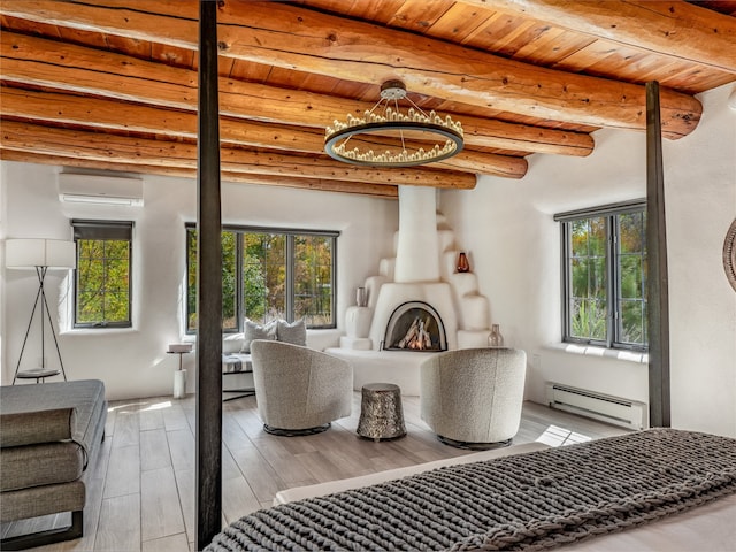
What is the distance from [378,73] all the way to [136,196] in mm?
3622

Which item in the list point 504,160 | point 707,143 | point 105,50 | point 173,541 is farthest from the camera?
point 504,160

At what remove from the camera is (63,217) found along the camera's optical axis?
505 cm

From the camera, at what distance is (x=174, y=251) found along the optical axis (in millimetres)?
5488

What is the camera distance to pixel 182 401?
5.07 meters

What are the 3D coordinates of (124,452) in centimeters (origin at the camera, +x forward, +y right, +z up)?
(351, -180, -131)

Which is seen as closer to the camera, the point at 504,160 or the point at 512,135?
the point at 512,135

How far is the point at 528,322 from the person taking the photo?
5074mm

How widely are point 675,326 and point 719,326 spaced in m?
0.30

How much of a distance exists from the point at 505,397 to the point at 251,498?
1877 millimetres

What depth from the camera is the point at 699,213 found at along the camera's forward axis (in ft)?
11.3

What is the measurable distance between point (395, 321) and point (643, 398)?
9.07 feet

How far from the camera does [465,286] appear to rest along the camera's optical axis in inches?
228

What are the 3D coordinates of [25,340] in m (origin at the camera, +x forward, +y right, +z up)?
(4.84, -3.48, -0.66)

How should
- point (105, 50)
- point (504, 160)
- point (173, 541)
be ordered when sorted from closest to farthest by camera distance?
1. point (173, 541)
2. point (105, 50)
3. point (504, 160)

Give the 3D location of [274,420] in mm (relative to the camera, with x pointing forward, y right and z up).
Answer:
(3873, -764, -1176)

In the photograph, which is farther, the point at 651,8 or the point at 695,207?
the point at 695,207

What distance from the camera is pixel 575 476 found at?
4.71ft

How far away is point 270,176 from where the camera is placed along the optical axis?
18.8ft

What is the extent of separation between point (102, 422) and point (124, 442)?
0.42 m

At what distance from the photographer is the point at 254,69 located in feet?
10.1

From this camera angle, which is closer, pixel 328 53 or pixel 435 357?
pixel 328 53

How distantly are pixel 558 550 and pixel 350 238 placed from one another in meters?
5.57
